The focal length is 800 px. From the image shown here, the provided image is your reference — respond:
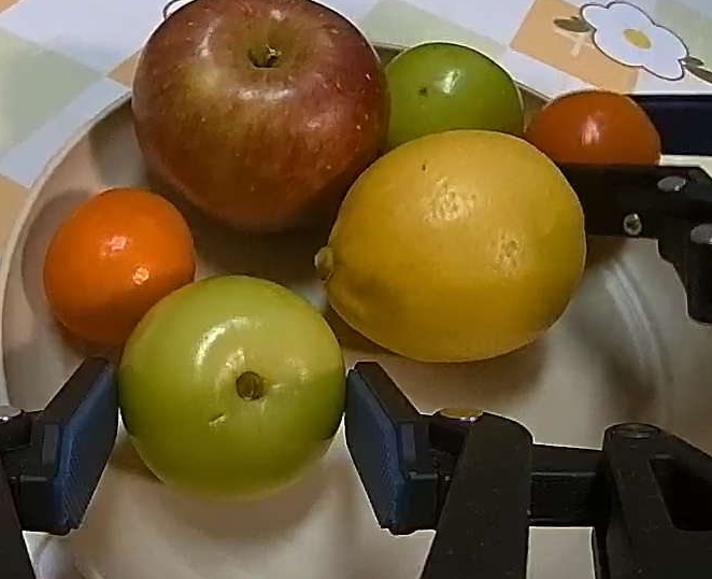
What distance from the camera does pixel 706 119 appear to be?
0.23m

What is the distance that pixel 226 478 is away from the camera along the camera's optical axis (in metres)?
0.14

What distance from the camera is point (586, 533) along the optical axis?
18.6cm

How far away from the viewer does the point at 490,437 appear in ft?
0.35

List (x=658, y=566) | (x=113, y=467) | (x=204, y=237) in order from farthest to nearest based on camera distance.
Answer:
(x=204, y=237) → (x=113, y=467) → (x=658, y=566)

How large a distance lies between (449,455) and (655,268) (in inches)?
5.83

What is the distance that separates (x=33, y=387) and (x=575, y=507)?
0.384ft

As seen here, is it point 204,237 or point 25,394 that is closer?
point 25,394

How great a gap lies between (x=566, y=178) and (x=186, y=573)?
0.14m

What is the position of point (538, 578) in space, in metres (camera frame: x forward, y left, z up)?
(0.177, -0.044, -0.067)

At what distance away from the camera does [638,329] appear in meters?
0.23

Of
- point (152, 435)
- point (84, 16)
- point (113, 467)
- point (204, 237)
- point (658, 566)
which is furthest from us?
point (84, 16)

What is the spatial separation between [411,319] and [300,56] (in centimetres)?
6.8

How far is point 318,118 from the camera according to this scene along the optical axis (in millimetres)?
186

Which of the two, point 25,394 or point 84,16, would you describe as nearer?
point 25,394

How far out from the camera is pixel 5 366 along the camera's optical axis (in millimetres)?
162

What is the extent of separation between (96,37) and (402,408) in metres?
0.20

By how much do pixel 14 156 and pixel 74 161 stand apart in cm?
4.3

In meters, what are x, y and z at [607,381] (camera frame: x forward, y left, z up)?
(0.222, -0.072, -0.027)

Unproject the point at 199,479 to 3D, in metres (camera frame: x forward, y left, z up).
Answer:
(0.144, 0.028, -0.035)

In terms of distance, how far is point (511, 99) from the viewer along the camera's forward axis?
0.23 meters

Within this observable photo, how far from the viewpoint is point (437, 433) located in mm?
118

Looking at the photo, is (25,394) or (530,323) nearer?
(25,394)
